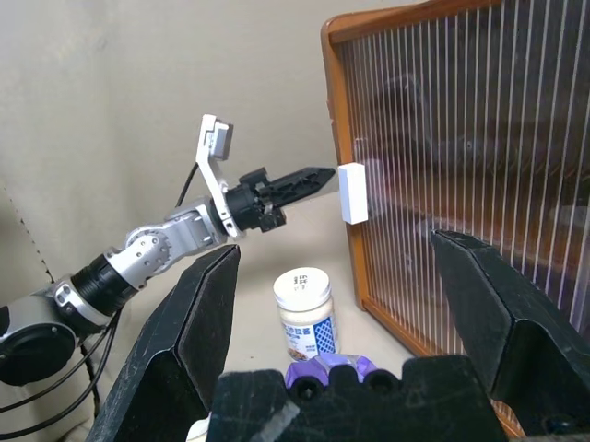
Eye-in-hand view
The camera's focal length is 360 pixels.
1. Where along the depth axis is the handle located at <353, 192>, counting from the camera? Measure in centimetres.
Approx. 36 centimetres.
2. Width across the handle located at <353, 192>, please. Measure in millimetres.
Approx. 27 millimetres.
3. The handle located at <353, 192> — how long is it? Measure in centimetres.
Approx. 6 centimetres.
